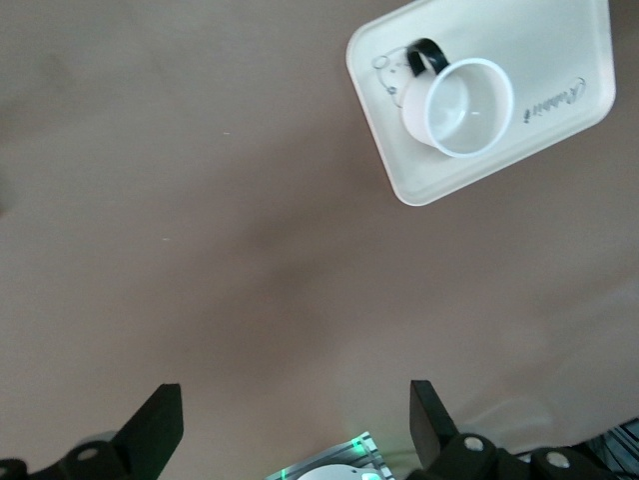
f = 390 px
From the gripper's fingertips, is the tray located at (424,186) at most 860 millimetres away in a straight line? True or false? true
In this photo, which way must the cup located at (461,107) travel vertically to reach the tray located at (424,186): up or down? down
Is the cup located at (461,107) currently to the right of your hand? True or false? true
